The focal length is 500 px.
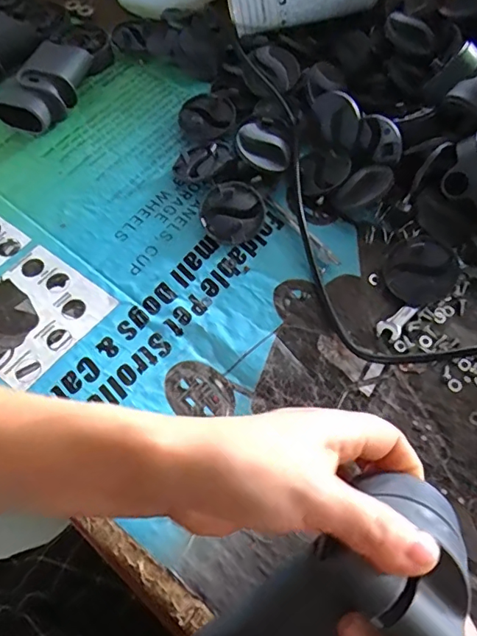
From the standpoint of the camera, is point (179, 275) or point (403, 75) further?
point (403, 75)

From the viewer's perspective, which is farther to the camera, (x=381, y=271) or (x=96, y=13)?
(x=96, y=13)

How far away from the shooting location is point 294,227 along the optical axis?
17.88 inches

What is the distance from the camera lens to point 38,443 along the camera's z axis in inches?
8.35

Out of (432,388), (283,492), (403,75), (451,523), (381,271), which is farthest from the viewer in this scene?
(403,75)

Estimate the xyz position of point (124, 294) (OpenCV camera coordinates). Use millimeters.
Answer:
(-96, -20, 425)

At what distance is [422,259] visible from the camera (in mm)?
414

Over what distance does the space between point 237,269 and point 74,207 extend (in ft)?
0.55

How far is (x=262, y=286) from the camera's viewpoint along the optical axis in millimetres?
427

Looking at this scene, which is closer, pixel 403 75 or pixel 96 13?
pixel 403 75

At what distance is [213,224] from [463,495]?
0.29 metres

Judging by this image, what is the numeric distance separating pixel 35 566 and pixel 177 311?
25.8 centimetres

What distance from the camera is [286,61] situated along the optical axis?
0.52 metres

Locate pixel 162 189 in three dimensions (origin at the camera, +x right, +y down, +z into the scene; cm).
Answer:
(-7.2, -12.2, 48.0)

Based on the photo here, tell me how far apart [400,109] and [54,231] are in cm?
34.3

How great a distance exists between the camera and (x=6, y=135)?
0.51m

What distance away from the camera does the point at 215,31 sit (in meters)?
0.57

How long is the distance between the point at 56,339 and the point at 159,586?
197 mm

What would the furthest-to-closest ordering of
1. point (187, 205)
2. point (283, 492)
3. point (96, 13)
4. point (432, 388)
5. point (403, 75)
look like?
point (96, 13), point (403, 75), point (187, 205), point (432, 388), point (283, 492)

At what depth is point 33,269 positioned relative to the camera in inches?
17.21

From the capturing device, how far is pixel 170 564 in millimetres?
324

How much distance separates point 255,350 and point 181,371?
60 mm

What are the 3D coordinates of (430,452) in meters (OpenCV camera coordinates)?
(0.139, 0.097, 0.364)
